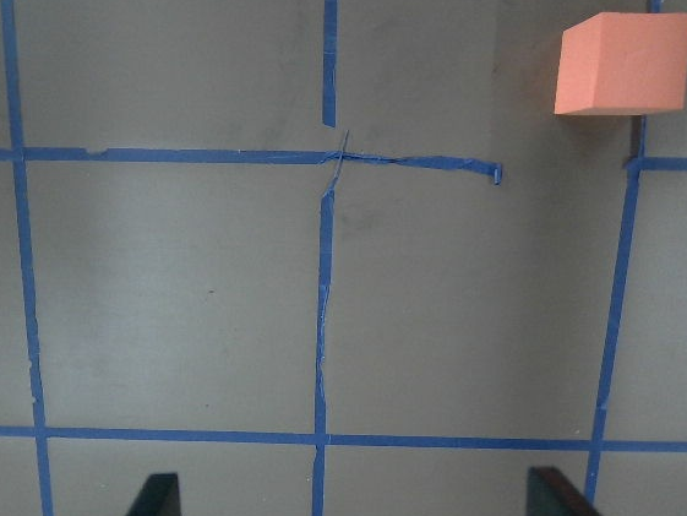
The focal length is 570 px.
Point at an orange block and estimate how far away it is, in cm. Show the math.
Location: (625, 61)
Opposite edges: (623, 114), (625, 13)
Apparent span = sqrt((625 - 623)**2 + (114 - 13)**2) = 101 px
Physical span ~ 6.3 cm
Depth = focal length * physical span / apparent span = 570 * 6.3 / 101 = 35.6 cm
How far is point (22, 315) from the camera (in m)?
0.469
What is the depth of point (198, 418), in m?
0.484
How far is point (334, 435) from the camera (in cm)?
48.5
